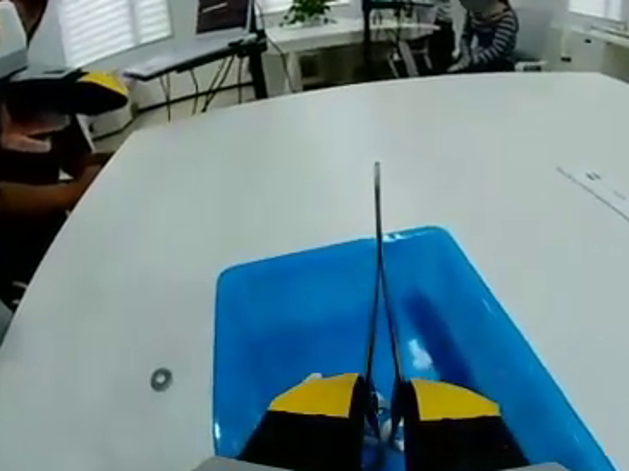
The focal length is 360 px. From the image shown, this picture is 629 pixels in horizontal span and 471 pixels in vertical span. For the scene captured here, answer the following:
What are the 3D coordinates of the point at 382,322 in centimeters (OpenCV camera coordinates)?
(3.8, 5.1, 20.4)

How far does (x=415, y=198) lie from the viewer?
1.016 feet

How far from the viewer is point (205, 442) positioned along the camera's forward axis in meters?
0.159

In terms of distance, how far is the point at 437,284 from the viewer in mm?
189

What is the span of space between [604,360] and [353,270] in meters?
0.154

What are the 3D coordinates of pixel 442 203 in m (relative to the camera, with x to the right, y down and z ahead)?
(0.109, -0.027, 0.297)

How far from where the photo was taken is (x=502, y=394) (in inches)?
5.16

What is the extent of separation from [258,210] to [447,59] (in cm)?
223.8

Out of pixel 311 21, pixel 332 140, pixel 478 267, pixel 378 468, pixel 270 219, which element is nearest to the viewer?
pixel 378 468

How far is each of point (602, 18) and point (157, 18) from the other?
601.9 cm

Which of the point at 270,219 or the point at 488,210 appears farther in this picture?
the point at 270,219

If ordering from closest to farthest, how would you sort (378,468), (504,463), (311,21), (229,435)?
(504,463) < (229,435) < (378,468) < (311,21)

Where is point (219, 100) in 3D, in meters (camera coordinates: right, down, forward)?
(-1.090, -1.436, 3.698)

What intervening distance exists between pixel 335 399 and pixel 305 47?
2.115 meters

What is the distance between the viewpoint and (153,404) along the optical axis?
18.0 cm

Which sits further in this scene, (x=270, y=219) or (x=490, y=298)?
(x=270, y=219)

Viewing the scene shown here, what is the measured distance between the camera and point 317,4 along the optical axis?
101.18 inches

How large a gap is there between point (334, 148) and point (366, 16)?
5.137ft

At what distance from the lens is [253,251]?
0.282 m

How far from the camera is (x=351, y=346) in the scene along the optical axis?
0.638 feet

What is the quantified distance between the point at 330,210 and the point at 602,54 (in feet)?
9.807

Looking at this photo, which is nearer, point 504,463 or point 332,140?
point 504,463

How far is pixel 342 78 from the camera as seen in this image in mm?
2764
